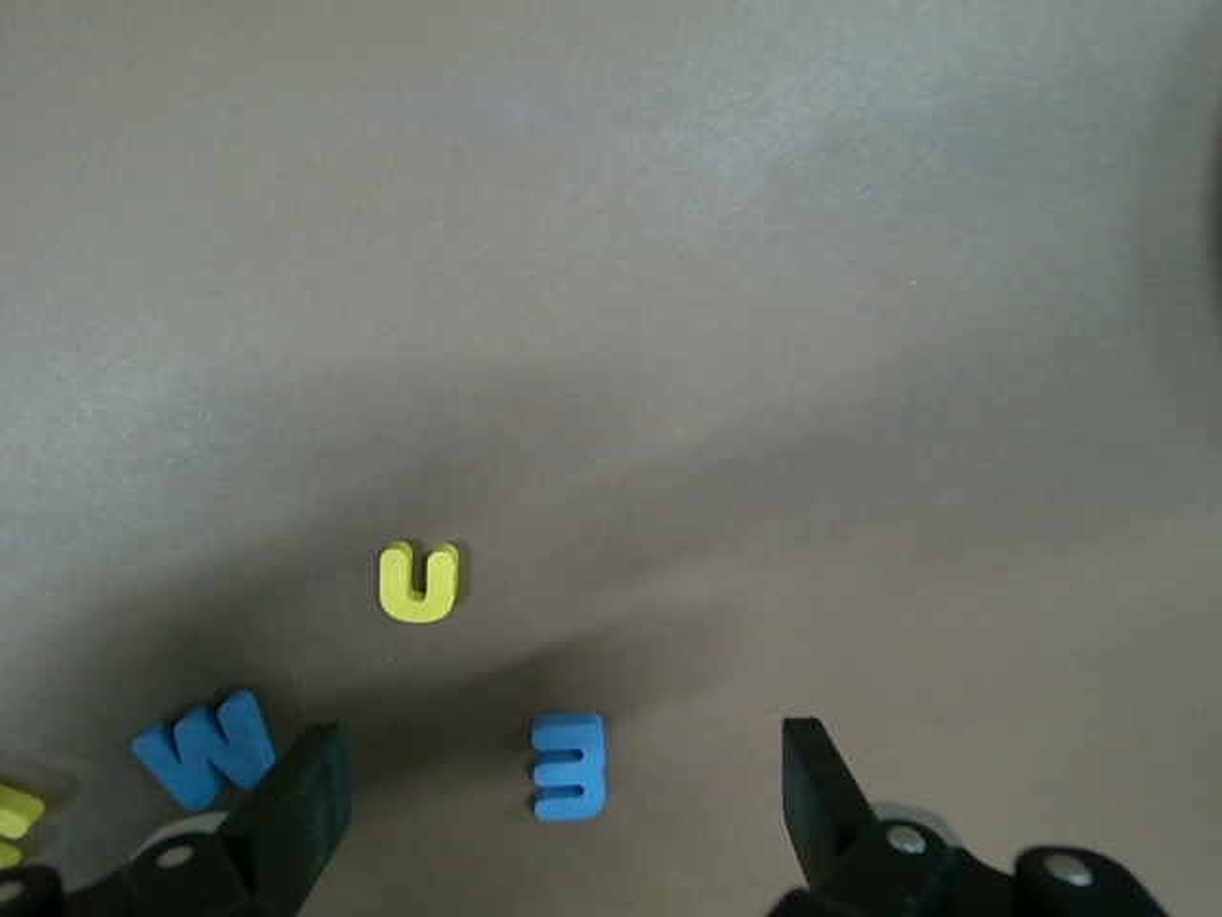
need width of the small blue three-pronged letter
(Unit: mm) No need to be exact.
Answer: 25 millimeters
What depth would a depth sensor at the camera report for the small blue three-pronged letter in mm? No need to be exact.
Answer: 248 millimeters
